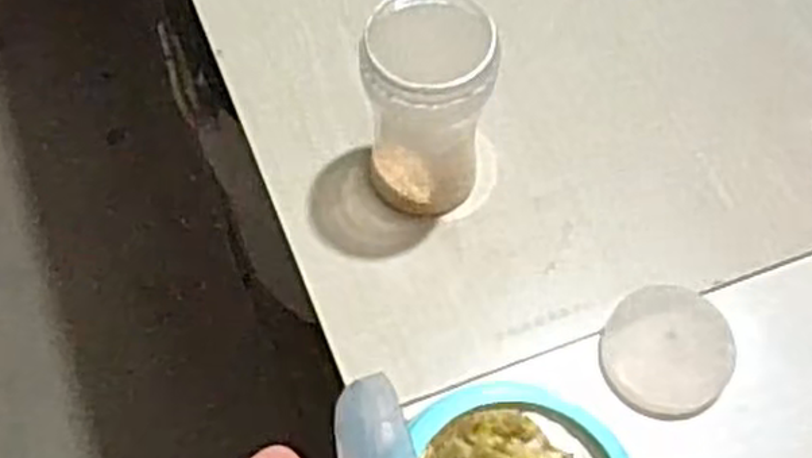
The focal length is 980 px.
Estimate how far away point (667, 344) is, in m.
0.47
